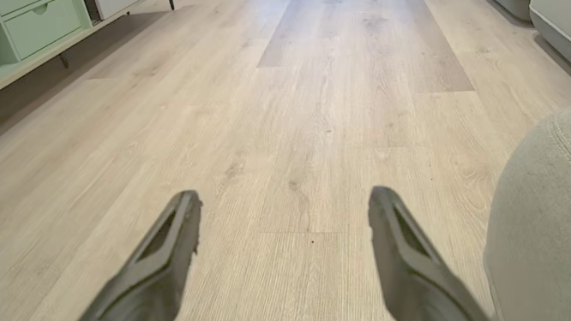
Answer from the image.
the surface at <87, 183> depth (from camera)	1138 millimetres
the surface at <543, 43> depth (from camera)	1533 millimetres
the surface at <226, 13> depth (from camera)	2527 millimetres
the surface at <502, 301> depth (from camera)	515 millimetres
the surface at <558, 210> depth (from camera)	401 millimetres
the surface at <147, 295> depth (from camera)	90 millimetres
